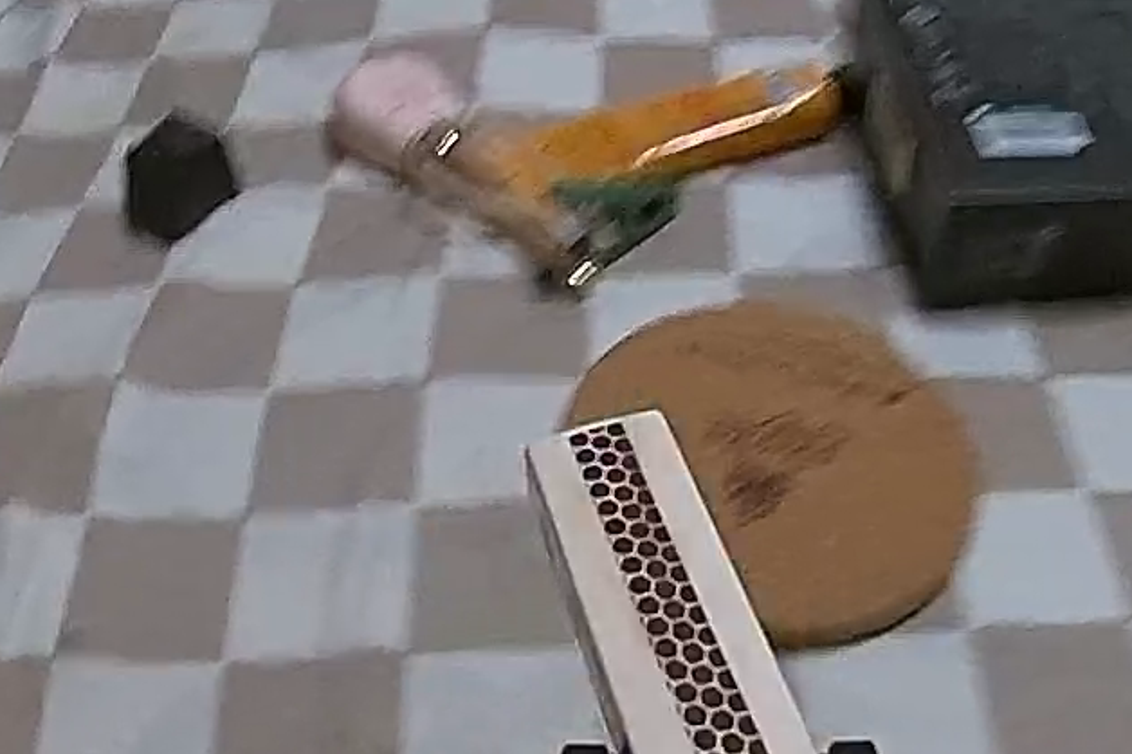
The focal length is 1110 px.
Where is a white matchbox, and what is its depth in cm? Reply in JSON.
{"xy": [676, 634], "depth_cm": 12.7}
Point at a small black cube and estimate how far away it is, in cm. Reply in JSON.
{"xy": [181, 174], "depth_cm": 27.0}
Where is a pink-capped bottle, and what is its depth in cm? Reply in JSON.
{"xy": [406, 110], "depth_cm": 29.5}
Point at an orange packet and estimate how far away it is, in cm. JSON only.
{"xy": [703, 128], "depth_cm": 31.1}
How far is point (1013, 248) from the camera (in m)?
0.275
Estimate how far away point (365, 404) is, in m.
0.254
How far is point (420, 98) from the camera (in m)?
0.299
